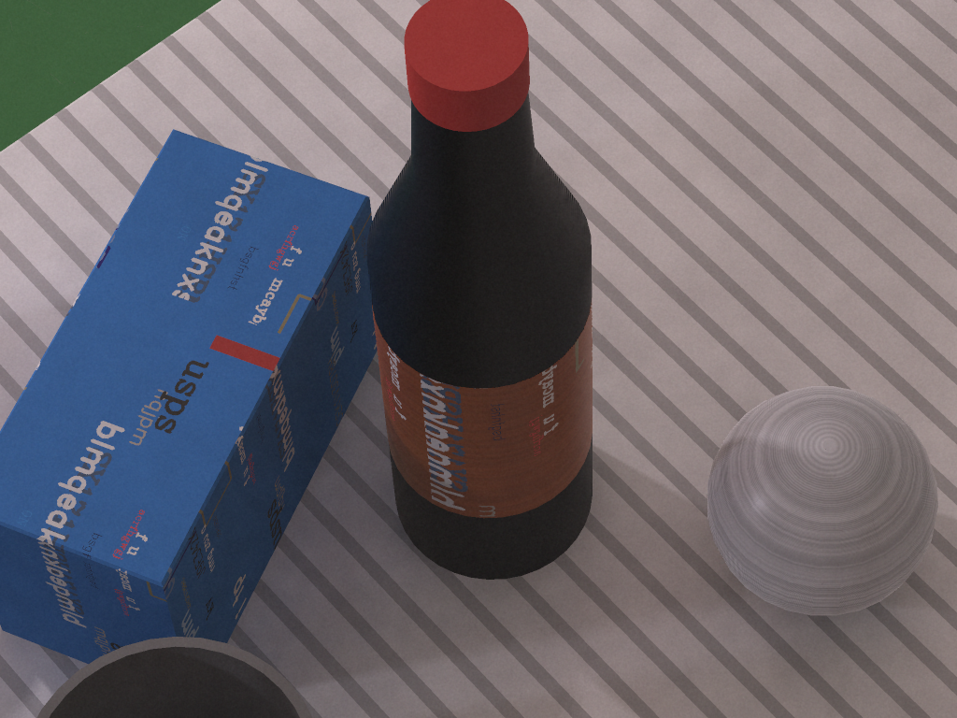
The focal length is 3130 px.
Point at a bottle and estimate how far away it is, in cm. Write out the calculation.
Pixel: (482, 308)
Edge pixels: (370, 291), (590, 287)
Span in the image = √((590 − 370)² + (291 − 287)²) = 220 px
True span ≈ 5.8 cm
Distance from the camera = focal length × true span / span in the image = 3130 × 5.8 / 220 = 82.5 cm
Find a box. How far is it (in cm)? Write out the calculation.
Pixel: (183, 404)
Edge pixels: (55, 650), (300, 173)
Span in the image = √((300 − 55)² + (650 − 173)²) = 536 px
True span ≈ 15.8 cm
Distance from the camera = focal length × true span / span in the image = 3130 × 15.8 / 536 = 92.3 cm
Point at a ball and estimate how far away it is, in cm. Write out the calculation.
Pixel: (821, 500)
Edge pixels: (707, 501), (937, 501)
Span in the image = 937 − 707 = 230 px
True span ≈ 6.5 cm
Distance from the camera = focal length × true span / span in the image = 3130 × 6.5 / 230 = 88.5 cm
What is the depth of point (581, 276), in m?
0.826
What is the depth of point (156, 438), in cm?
87.4
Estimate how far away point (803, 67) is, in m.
1.028
